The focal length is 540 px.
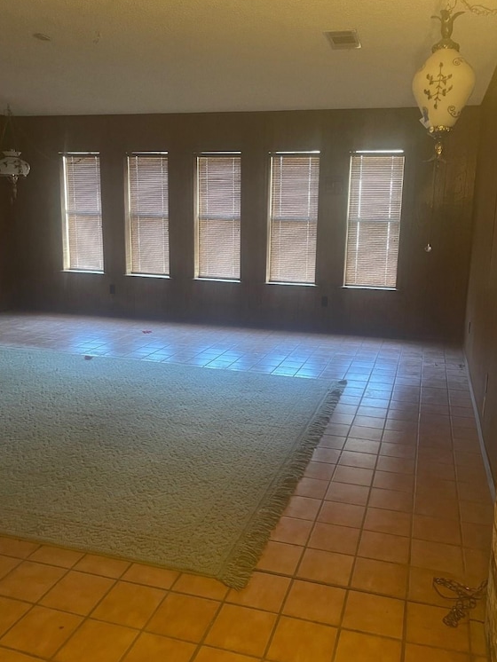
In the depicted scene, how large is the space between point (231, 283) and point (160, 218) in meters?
1.15

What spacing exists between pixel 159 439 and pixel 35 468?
0.68 meters

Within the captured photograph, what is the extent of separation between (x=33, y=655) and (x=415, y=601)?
1.26 m

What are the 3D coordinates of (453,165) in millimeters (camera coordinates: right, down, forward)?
(2048, -1650, 5339)

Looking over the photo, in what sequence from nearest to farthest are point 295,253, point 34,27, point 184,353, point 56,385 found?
point 34,27 < point 56,385 < point 184,353 < point 295,253

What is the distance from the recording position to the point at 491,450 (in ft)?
9.09

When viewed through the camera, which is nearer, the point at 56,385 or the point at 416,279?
the point at 56,385

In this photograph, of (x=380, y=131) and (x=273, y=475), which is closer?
(x=273, y=475)

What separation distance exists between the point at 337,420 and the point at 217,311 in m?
3.16

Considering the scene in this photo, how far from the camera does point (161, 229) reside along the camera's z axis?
6.44 meters

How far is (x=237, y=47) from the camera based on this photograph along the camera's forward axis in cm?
358

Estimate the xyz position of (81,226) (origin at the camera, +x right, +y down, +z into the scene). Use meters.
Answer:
(-2.09, -1.30, 6.76)

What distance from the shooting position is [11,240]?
697cm

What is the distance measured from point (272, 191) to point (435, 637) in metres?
4.95

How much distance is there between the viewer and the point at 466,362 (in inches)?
189

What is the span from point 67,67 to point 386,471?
12.5 ft

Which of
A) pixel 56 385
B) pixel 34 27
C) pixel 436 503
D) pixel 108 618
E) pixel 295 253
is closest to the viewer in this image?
pixel 108 618

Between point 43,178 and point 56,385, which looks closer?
point 56,385

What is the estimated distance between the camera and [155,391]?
13.1 ft

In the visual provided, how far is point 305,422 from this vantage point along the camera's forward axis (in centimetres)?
346

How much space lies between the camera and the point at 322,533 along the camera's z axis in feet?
7.60

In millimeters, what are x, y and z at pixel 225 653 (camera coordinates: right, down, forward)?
(-69, 986, 1686)

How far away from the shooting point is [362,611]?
1.87 meters
